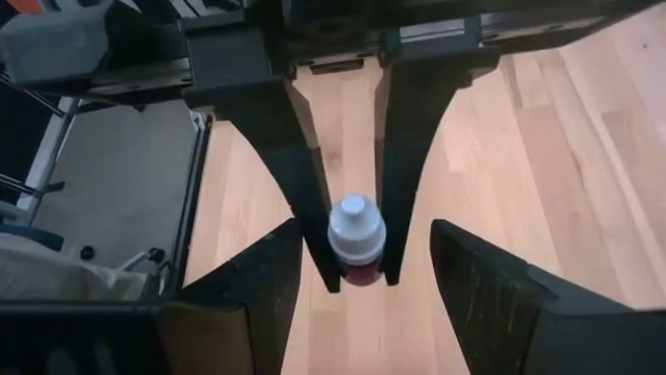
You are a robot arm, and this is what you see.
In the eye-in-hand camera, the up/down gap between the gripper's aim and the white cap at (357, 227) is 1.0 centimetres up.
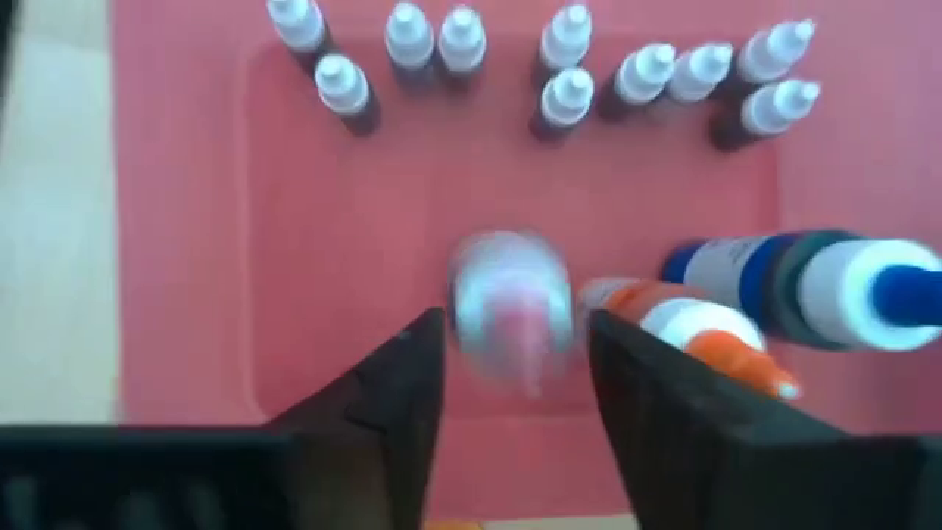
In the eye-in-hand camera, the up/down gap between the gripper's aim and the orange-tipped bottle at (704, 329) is 0.3 centimetres up.
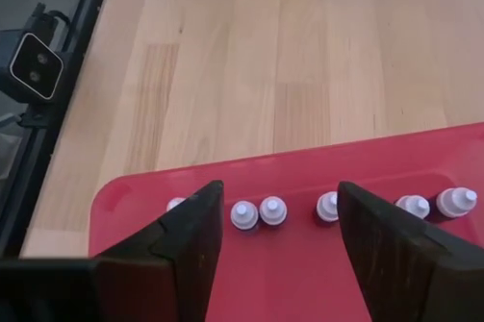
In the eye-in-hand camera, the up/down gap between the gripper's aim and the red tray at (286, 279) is 10.5 centimetres down.
